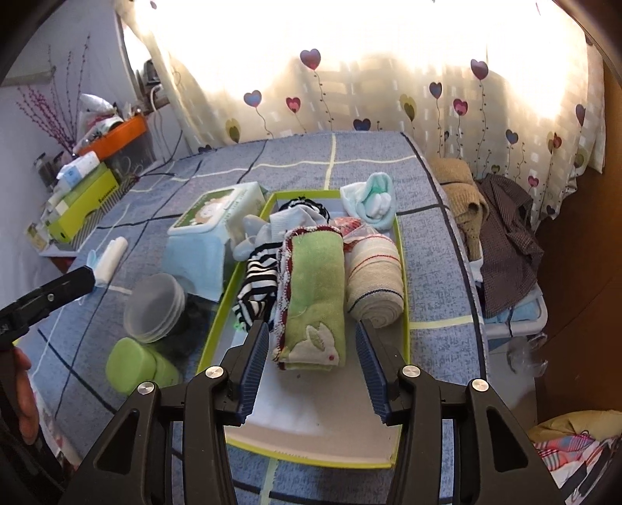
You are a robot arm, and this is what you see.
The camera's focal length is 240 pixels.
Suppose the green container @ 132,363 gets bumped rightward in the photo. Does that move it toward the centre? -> Yes
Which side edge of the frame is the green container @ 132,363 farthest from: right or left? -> Right
